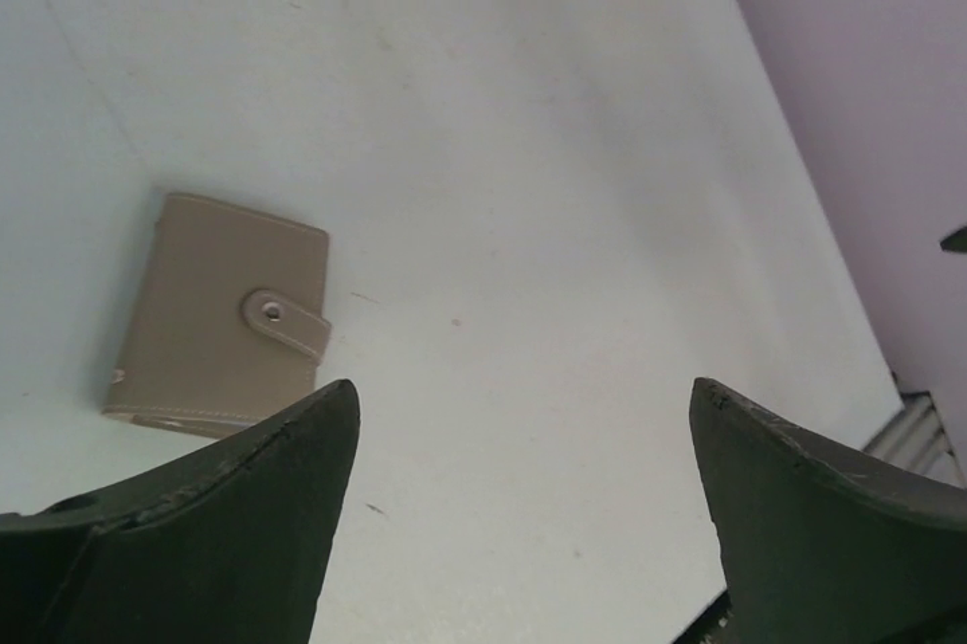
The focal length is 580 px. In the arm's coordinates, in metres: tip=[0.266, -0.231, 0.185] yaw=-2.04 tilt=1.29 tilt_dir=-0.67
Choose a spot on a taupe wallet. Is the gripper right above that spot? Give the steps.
Taupe wallet: at (227, 334)
Spot straight below the gripper: (325, 459)
Gap right in the image ≈ -0.055 m
Gap up in the image ≈ 0.051 m
Image right, in the arm's axes = (cos(yaw), sin(yaw)) = (cos(-2.04), sin(-2.04)) = (-0.452, -0.892)
Image up, in the arm's axes = (-sin(yaw), cos(yaw)) = (0.892, -0.452)
Move = gap right × image right + gap up × image up = -0.055 × (-0.452, -0.892) + 0.051 × (0.892, -0.452) = (0.070, 0.026) m
Goal = tip + move = (0.266, -0.231) + (0.070, 0.026) = (0.336, -0.205) m
Distance to move = √(0.070² + 0.026²) = 0.075 m
Lined up (within 0.02 m)? 0.075 ≥ 0.02, so no
